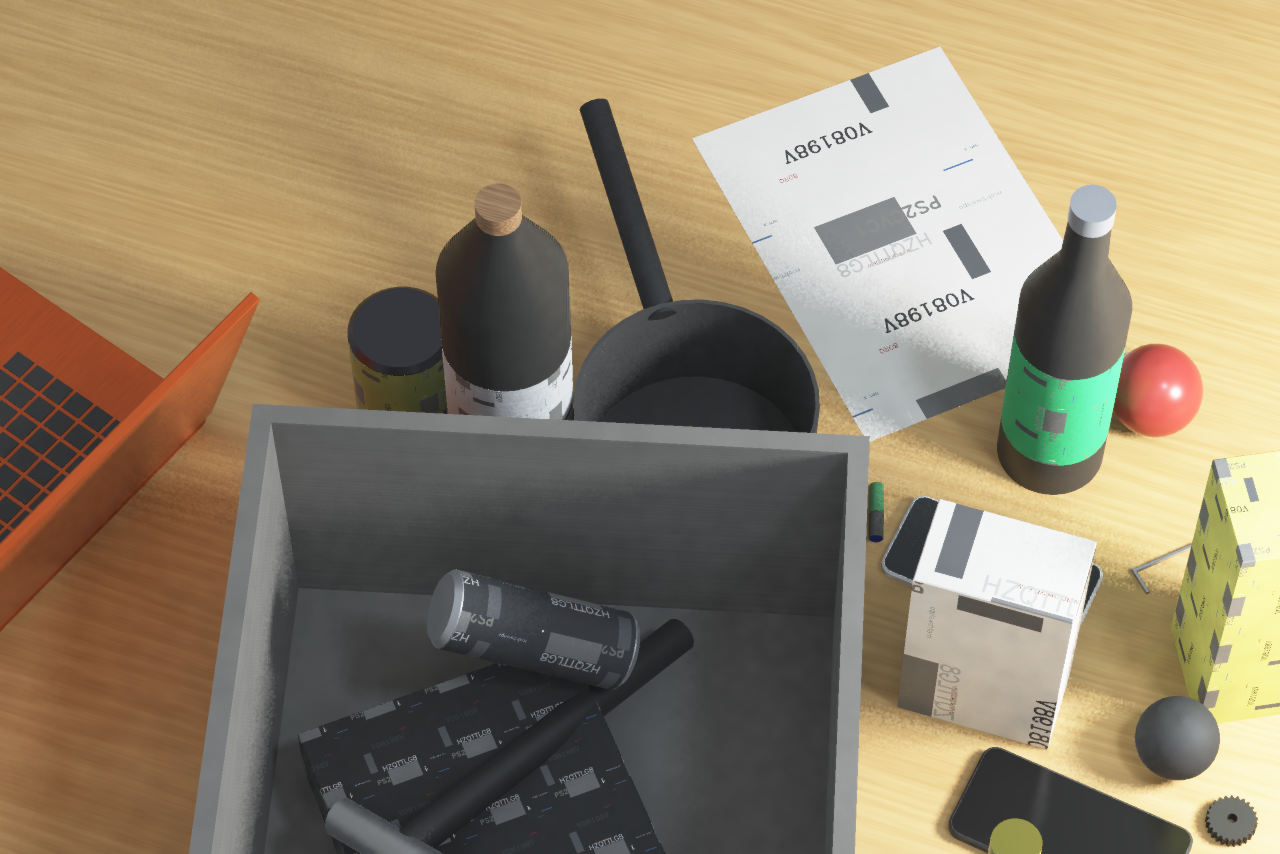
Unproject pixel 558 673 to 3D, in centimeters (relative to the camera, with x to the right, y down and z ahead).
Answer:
(-5.4, 16.2, 239.7)

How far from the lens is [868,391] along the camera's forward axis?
262.4 cm

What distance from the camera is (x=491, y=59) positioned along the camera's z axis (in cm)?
278.6

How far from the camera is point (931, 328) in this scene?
8.704 feet

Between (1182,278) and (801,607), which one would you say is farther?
(1182,278)

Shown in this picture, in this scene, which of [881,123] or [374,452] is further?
[881,123]

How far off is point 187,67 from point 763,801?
2.485 feet

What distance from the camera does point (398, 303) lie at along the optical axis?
2.534m

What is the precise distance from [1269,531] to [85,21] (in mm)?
1039

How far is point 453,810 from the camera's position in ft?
7.707

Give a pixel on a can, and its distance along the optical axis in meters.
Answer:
(398, 352), 2.512 meters

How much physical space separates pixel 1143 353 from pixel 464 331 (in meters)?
0.502

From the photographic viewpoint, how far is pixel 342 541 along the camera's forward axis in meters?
2.477

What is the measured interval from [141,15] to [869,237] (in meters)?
0.593

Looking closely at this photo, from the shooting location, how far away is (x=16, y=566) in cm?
237.5

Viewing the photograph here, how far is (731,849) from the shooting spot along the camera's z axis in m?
2.429

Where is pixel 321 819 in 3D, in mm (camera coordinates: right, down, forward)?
(-214, 263, 2441)

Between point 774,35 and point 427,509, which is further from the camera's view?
point 774,35
